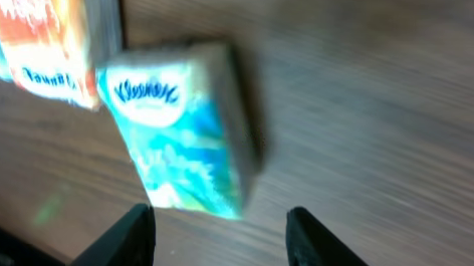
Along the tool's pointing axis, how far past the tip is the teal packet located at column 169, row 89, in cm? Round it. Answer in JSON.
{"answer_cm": 3}

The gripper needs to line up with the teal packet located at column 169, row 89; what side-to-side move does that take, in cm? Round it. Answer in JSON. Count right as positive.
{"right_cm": -2}

